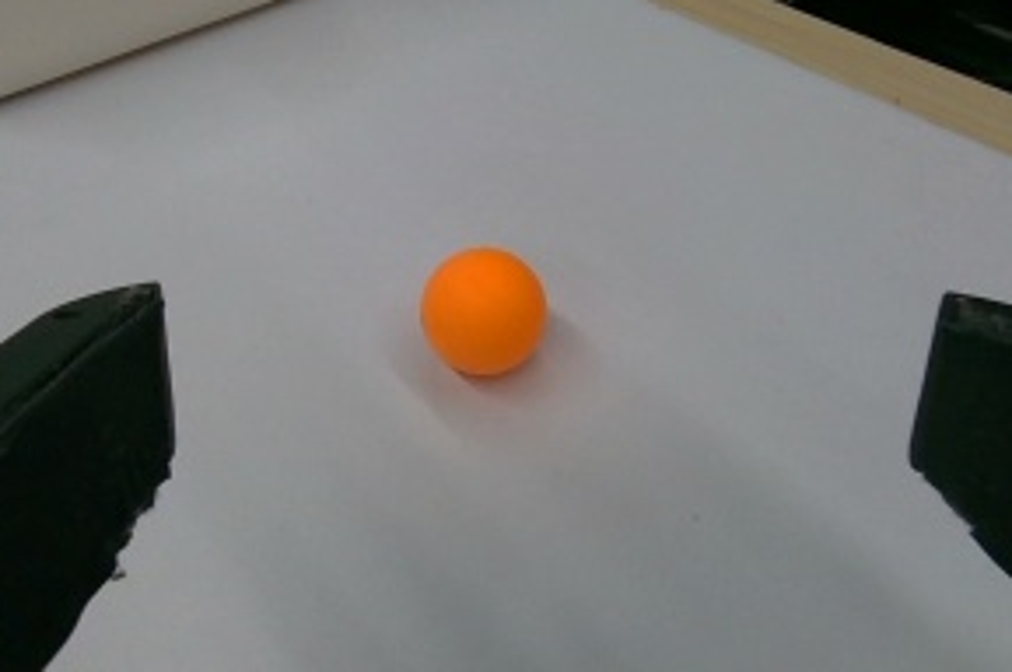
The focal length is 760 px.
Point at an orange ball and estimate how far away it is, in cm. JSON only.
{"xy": [484, 306], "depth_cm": 22.5}
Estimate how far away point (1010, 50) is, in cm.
144.6
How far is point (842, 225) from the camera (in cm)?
29.6
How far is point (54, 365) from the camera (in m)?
0.070
